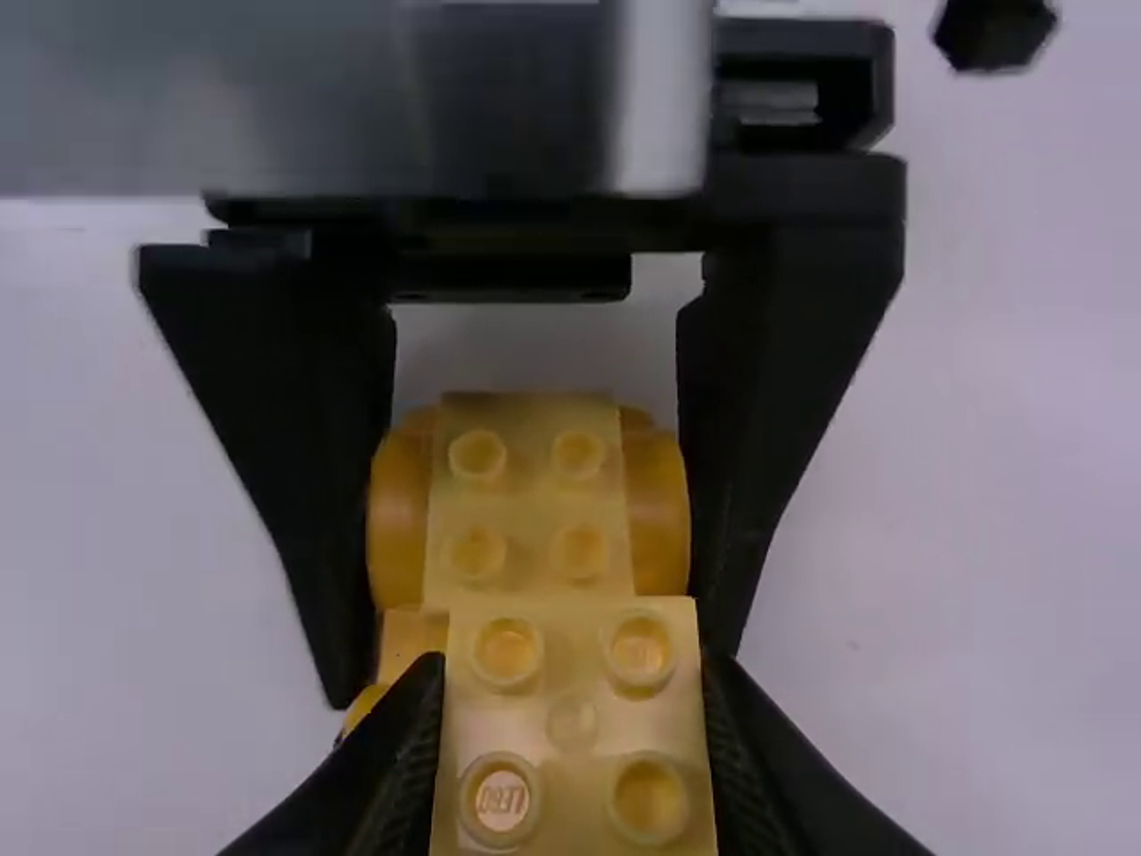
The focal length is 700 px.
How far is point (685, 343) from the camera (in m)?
0.137
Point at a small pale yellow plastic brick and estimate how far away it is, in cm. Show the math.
Pixel: (573, 740)
Opposite edges: (444, 724), (703, 724)
Span in the image = 703 − 444 = 259 px
Physical span ≈ 3.1 cm
Distance from the camera = focal length × physical span ÷ span in the image = 700 × 3.1 ÷ 259 = 8.4 cm
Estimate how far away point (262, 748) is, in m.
0.128
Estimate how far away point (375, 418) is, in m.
0.118
